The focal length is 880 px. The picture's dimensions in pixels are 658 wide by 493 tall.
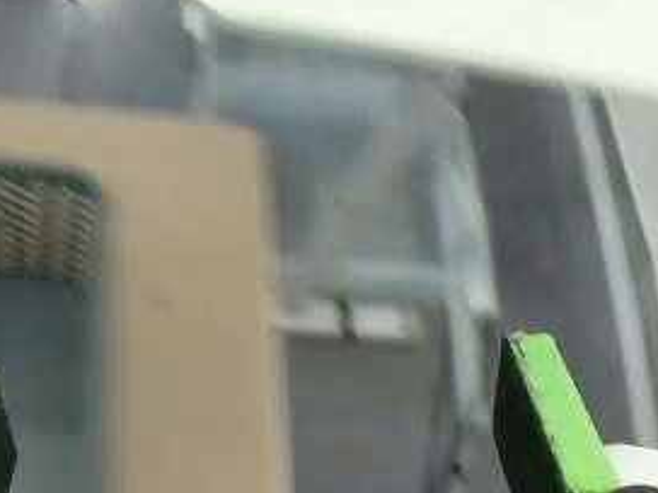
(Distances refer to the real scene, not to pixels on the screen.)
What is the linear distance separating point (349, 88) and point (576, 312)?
64.0 centimetres

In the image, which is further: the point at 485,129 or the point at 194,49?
the point at 485,129

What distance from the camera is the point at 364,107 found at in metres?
1.71

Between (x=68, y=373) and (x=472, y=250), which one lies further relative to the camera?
(x=472, y=250)

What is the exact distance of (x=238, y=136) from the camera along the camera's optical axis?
625mm

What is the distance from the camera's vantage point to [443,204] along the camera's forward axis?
1.70 metres

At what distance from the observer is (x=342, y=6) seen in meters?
0.71

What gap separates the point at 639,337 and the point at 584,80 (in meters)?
1.09

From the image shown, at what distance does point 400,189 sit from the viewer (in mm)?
1767

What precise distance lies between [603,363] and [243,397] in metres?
1.30

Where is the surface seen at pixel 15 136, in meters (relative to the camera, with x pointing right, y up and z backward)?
(-0.215, 0.073, -0.576)

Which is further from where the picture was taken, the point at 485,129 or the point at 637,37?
the point at 485,129

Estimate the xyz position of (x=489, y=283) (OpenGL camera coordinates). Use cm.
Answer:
(30.6, -7.4, -166.2)

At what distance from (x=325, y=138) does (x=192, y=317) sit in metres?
1.18

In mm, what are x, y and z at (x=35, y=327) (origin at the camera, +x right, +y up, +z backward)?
(-180, -52, -522)

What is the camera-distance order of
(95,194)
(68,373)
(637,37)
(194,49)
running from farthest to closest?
(194,49)
(637,37)
(68,373)
(95,194)

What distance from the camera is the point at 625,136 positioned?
187.3 cm

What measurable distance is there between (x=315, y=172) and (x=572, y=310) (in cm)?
58.5

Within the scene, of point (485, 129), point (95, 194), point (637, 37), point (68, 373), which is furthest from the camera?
point (485, 129)

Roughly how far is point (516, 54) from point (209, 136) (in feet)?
0.98

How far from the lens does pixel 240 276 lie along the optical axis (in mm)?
580

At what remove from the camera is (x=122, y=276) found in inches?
21.89

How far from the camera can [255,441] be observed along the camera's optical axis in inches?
21.06
